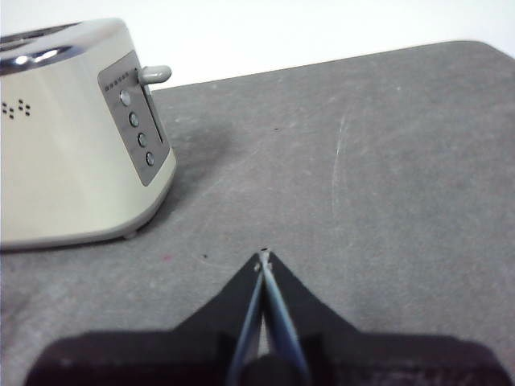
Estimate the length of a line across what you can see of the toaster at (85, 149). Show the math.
True size ≈ 20.1 cm
Endpoints: (77, 24), (91, 242)
Size in the image = sqrt((91 - 77)^2 + (242 - 24)^2) = 218 px
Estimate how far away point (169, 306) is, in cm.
27.9
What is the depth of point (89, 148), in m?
0.30
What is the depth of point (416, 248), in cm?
28.3
